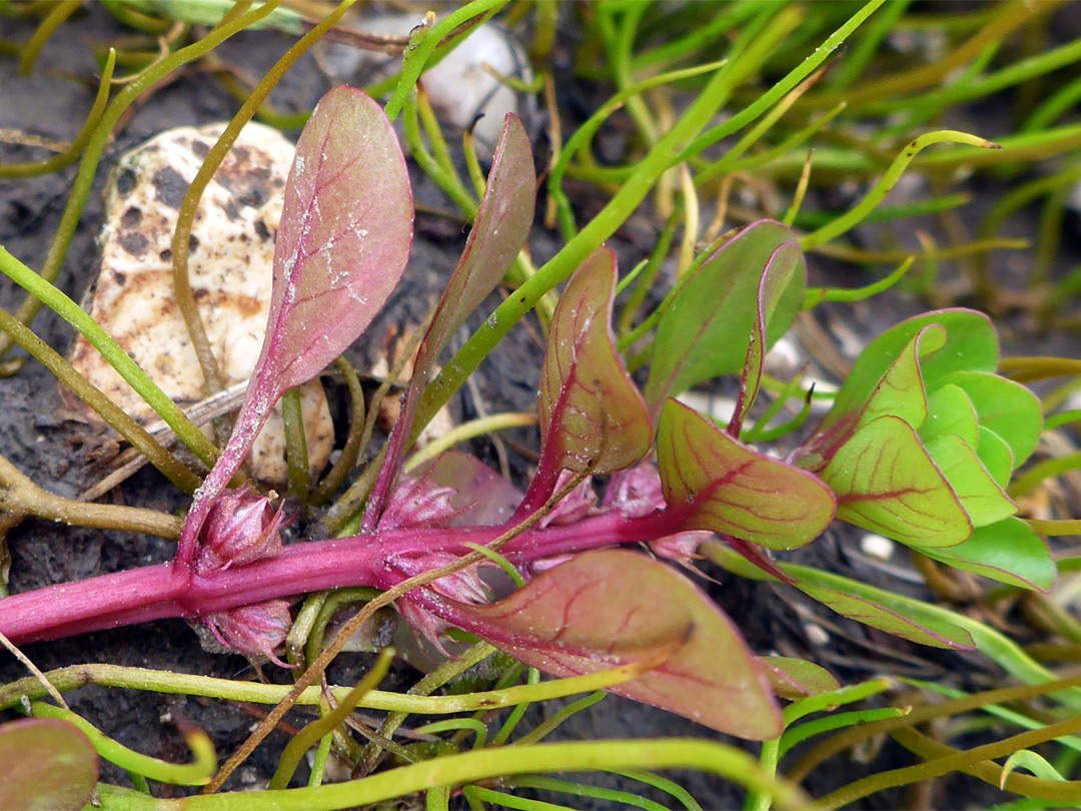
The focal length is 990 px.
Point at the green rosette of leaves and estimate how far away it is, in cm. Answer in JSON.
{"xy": [936, 448], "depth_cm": 3.0}
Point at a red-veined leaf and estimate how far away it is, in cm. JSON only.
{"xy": [469, 282], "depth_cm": 3.1}
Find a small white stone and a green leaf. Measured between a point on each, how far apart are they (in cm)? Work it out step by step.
Small white stone: at (210, 275), depth ≈ 3.5 cm
Green leaf: at (636, 631), depth ≈ 2.5 cm
Difference across the image ≈ 1.8 cm
Depth difference = 3.5 - 2.5 = 1.0 cm
Straight-line distance = sqrt(difference across the image^2 + depth difference^2) = sqrt(1.8^2 + 1.0^2) = 2.1 cm
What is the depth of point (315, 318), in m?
0.030
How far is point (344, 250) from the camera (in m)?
0.030
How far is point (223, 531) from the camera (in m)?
0.030
